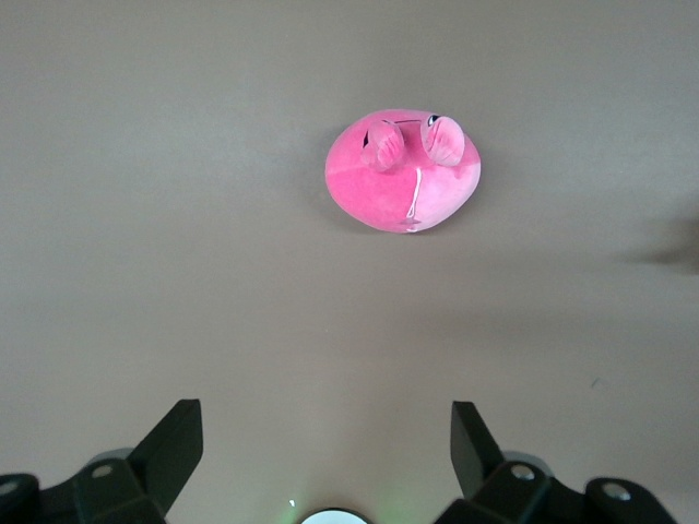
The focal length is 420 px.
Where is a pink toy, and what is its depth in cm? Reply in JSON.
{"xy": [404, 166], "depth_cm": 45.6}
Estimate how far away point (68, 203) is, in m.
0.64
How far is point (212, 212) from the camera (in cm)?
62.9
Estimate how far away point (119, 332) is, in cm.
67.0
